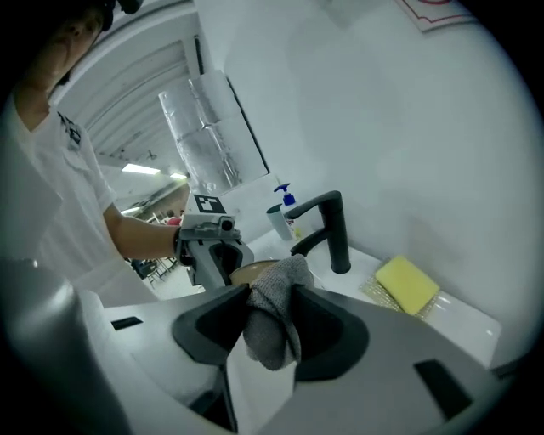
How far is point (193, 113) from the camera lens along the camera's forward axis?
18.19 inches

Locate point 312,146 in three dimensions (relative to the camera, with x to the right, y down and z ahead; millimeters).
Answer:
(106, -194, 303)

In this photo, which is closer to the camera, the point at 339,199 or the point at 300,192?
the point at 339,199

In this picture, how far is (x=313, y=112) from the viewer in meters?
0.237

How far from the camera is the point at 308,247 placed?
8.50 inches

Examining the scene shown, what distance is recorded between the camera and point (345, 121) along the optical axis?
18.7 cm

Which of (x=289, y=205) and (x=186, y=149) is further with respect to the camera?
(x=186, y=149)

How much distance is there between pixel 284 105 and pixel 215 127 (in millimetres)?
402

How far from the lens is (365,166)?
0.667ft

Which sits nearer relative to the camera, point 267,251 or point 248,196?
point 267,251

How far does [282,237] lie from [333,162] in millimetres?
298

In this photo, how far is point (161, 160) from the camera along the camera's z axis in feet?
8.387

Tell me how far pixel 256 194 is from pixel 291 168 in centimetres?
21.4

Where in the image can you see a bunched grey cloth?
(285, 277)

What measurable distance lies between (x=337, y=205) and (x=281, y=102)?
346mm

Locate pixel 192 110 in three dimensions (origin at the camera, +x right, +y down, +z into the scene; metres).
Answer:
(-0.396, -0.541, 0.456)

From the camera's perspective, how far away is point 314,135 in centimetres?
27.7

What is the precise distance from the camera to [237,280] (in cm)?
12.5
